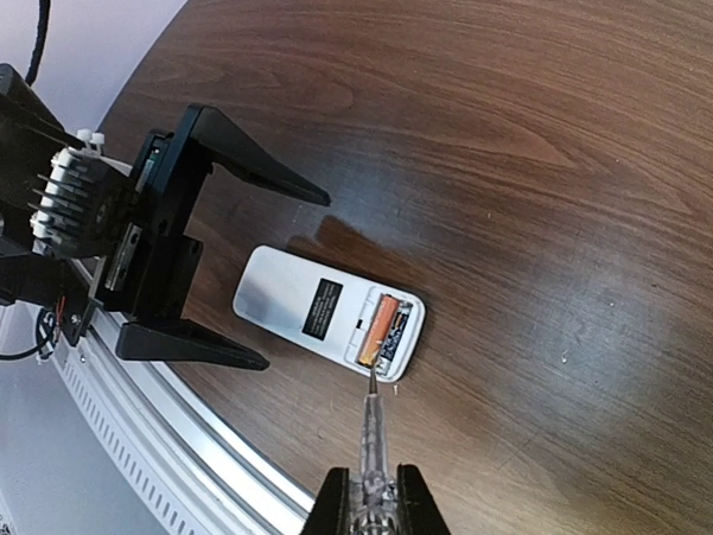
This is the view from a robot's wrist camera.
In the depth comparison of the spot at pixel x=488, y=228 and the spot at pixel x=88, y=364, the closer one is the spot at pixel x=488, y=228.
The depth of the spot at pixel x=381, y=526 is 2.9 inches.
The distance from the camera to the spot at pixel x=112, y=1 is 17.8 inches.
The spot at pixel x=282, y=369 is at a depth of 10.6 inches.
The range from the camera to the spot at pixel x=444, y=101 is 10.9 inches.
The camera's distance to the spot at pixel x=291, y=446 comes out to 9.9 inches.
